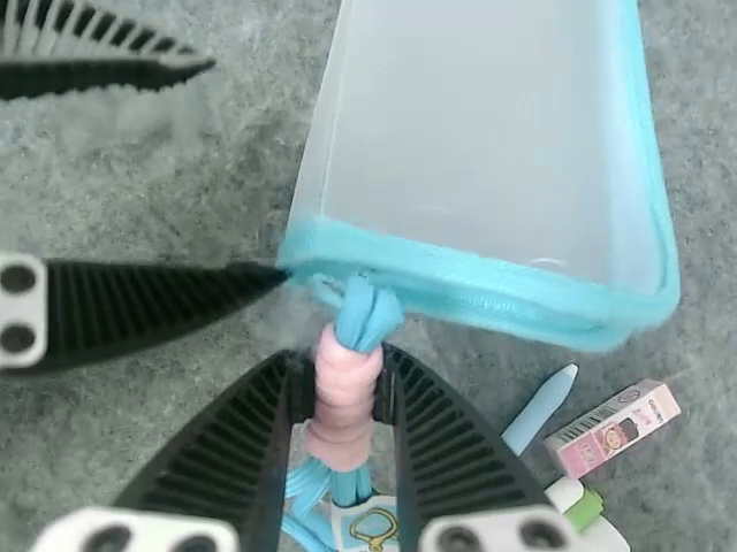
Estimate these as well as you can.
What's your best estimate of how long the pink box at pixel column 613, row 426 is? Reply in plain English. Roughly 5.9 cm.
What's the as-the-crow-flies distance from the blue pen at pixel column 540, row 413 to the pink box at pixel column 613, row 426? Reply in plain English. Approximately 3.1 cm.
